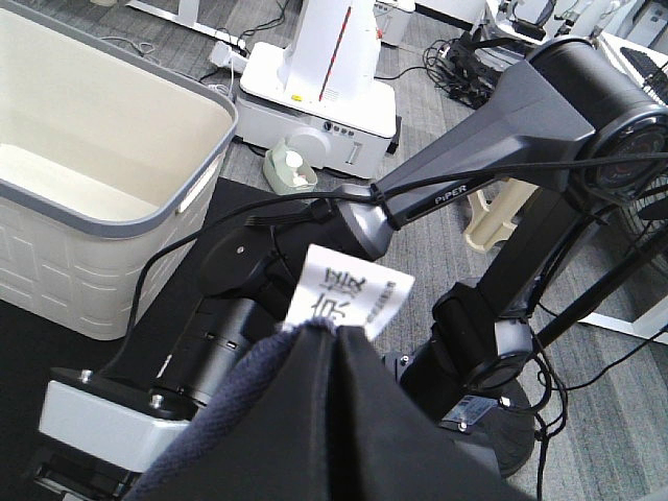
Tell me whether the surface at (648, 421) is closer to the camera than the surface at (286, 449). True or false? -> false
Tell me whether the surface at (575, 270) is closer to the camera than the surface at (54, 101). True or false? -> false
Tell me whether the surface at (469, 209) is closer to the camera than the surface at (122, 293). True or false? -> false
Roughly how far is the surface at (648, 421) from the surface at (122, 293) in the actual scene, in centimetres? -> 191.0
